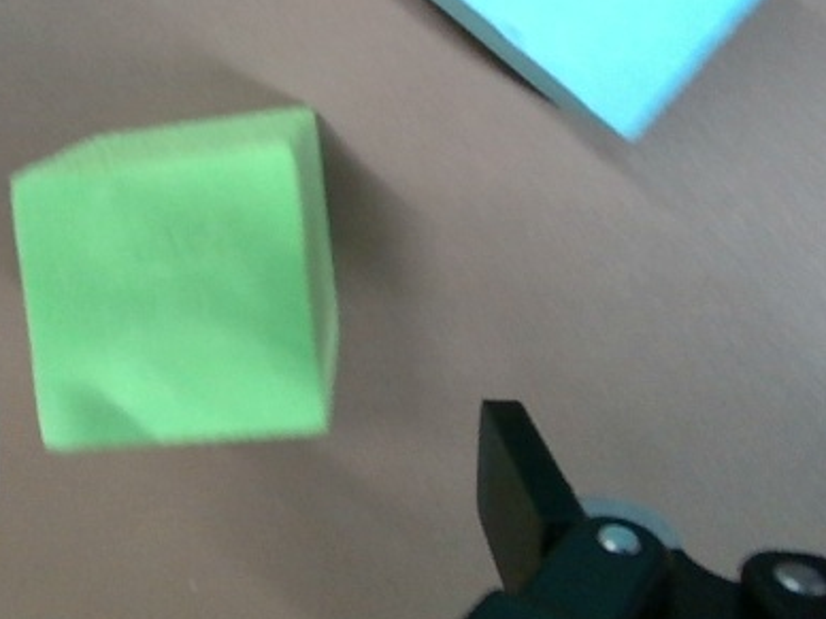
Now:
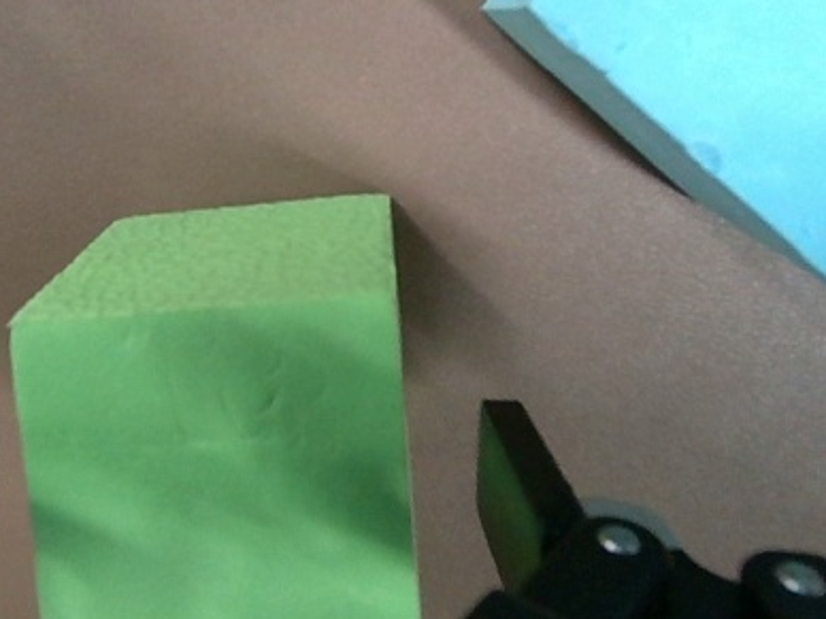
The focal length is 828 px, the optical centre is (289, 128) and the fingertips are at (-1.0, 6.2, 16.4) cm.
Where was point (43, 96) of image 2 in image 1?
[35, 41]
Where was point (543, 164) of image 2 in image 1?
[434, 79]
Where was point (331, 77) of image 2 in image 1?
[266, 17]
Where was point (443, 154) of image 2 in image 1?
[358, 76]
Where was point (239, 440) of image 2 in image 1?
[183, 262]
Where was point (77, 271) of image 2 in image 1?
[62, 154]
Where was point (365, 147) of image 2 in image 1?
[296, 73]
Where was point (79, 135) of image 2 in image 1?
[66, 70]
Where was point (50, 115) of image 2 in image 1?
[41, 56]
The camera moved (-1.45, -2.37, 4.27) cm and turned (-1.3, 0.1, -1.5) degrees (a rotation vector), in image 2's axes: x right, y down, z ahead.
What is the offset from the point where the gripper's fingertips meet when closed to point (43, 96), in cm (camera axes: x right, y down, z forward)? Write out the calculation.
In image 1: (35, 41)
Lens distortion: small
Corrected for the turn = (35, 41) rotated by (1.3, -0.1, 1.5) degrees = (35, 15)
Parallax in y = 15 - 96 = -81 px
Pixels from centre = 15 - 128 = -113 px
Depth = (focal length · move down - pixels from centre · move ahead) / parallax = (828 · (-2.37) - (-113) · 4.27) / (-81) = (-1962.36 - (-482.51)) / (-81) = -1479.85 / (-81) = 18.3 cm
Right of the camera = (x - centre x) · depth / focal length = (43 - 289) · 18.3 / 828 = -5.4 cm
Down from the camera = (y - centre y) · depth / focal length = (96 - 128) · 18.3 / 828 = -0.7 cm
Offset = (right, down, depth) - fingertips = (-5.4, -0.7, 18.3) - (-1.0, 6.2, 16.4) = (-4.4, -6.9, 1.9) cm
Would closing now pinch that exact spot? no
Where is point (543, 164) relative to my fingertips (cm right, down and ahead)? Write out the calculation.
In image 1: (434, 79)
Lens distortion: small
Corrected for the turn = (434, 79) rotated by (1.3, -0.1, 1.5) degrees = (434, 64)
Parallax in x = 434 - 543 = -109 px
Pixels from centre = 434 - 289 = 145 px
Depth = (focal length · move right - pixels from centre · move ahead) / parallax = (828 · (-1.45) - 145 · 4.27) / (-109) = (-1200.6 - 619.15) / (-109) = -1819.75 / (-109) = 16.7 cm
Right of the camera = (x - centre x) · depth / focal length = (543 - 289) · 16.7 / 828 = 5.1 cm
Down from the camera = (y - centre y) · depth / focal length = (164 - 128) · 16.7 / 828 = 0.7 cm
Offset = (right, down, depth) - fingertips = (5.1, 0.7, 16.7) - (-1.0, 6.2, 16.4) = (6.1, -5.5, 0.3) cm
Would closing now pinch that exact spot? no
